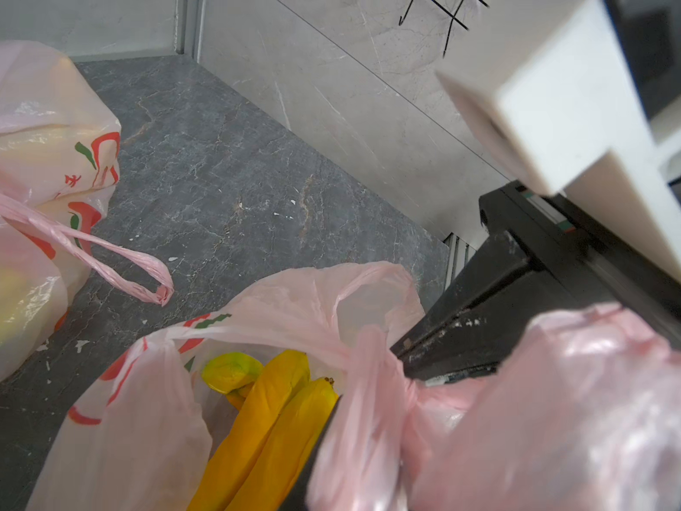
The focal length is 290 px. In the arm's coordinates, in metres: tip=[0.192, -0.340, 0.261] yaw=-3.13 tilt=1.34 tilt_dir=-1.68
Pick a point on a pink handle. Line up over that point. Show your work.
Pink handle: pixel (43, 224)
Where the gripper would land: below the image
Gap right in the image ≈ -0.194 m
Gap up in the image ≈ 0.118 m
Image right, in the arm's axes = (cos(yaw), sin(yaw)) = (cos(-3.13), sin(-3.13)) = (-1.000, -0.012)
Image up, in the arm's axes = (-sin(yaw), cos(yaw)) = (0.012, -1.000)
Move = gap right × image right + gap up × image up = -0.194 × (-1.000, -0.012) + 0.118 × (0.012, -1.000) = (0.195, -0.116) m
Goal = tip + move = (0.192, -0.340) + (0.195, -0.116) = (0.387, -0.456) m
Length of the move = √(0.195² + (-0.116)²) = 0.227 m
Lined up before moving (within 0.02 m)? 0.227 ≥ 0.02, so no
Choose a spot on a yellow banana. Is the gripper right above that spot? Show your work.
Yellow banana: pixel (300, 437)
Where the gripper would land: below the image
Gap right in the image ≈ -0.019 m
Gap up in the image ≈ -0.004 m
Image right, in the arm's axes = (cos(yaw), sin(yaw)) = (cos(-3.13), sin(-3.13)) = (-1.000, -0.012)
Image up, in the arm's axes = (-sin(yaw), cos(yaw)) = (0.012, -1.000)
Move = gap right × image right + gap up × image up = -0.019 × (-1.000, -0.012) + (-0.004) × (0.012, -1.000) = (0.019, 0.004) m
Goal = tip + move = (0.192, -0.340) + (0.019, 0.004) = (0.211, -0.336) m
Length of the move = √(0.019² + 0.004²) = 0.019 m
Lined up (within 0.02 m)? 0.019 < 0.02, so yes
